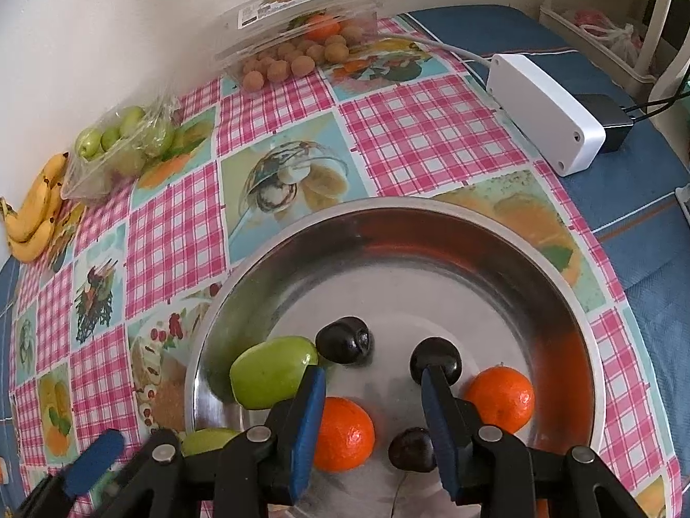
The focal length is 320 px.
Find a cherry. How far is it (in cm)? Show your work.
Location: (344, 341)
Edge pixels: (317, 351), (371, 334)
Size in the image = √((371 - 317)² + (351 - 334)²) = 57 px
Physical size ≈ 3.0 cm
Depth = focal length × physical size / size in the image = 320 × 3.0 / 57 = 16.8 cm
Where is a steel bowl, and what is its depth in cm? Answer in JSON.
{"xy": [593, 352], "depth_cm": 13.2}
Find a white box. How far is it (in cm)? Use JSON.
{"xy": [544, 113], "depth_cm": 18.3}
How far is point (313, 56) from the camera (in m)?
0.27
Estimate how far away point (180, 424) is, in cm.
18.8
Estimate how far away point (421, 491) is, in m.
0.15
